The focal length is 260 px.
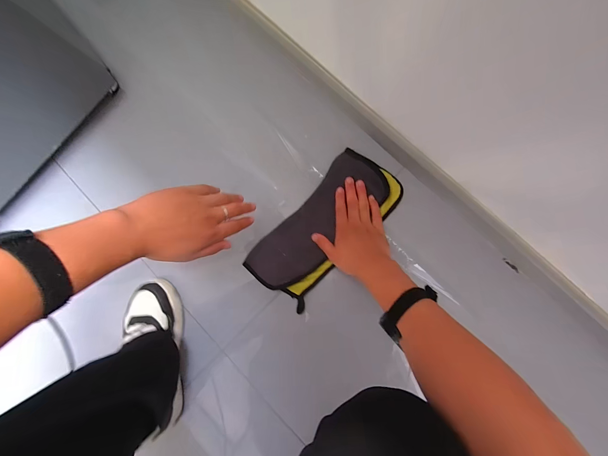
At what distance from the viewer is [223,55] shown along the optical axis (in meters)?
1.303

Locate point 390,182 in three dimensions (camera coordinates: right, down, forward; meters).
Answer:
(0.162, -0.085, 0.491)

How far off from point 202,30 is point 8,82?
832 mm

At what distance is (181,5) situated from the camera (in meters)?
1.092

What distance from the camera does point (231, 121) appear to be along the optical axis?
1.461 metres

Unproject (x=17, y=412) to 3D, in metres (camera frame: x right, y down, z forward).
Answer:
(-0.261, 0.168, 0.238)

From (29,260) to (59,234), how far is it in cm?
3.3

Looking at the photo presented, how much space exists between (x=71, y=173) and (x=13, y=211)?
0.507 ft

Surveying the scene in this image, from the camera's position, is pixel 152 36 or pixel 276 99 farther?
pixel 276 99

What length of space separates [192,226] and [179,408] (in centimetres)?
44.0

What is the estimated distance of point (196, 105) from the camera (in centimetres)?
130.0

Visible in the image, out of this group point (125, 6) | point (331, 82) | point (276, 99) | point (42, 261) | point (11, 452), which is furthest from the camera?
point (276, 99)

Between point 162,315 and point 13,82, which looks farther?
point 13,82

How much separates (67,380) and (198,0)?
143.8 centimetres

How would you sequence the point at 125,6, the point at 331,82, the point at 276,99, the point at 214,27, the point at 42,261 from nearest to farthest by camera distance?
1. the point at 42,261
2. the point at 331,82
3. the point at 125,6
4. the point at 214,27
5. the point at 276,99

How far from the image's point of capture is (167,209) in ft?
1.026

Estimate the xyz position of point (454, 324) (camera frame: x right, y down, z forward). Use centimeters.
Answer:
(17.0, 10.9, 29.4)

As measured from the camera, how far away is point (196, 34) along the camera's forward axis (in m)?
1.183

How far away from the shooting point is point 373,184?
0.495 metres

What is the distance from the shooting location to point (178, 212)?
1.053 ft

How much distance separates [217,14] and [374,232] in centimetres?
135.1

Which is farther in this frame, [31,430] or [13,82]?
[13,82]

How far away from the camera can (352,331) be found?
0.558m
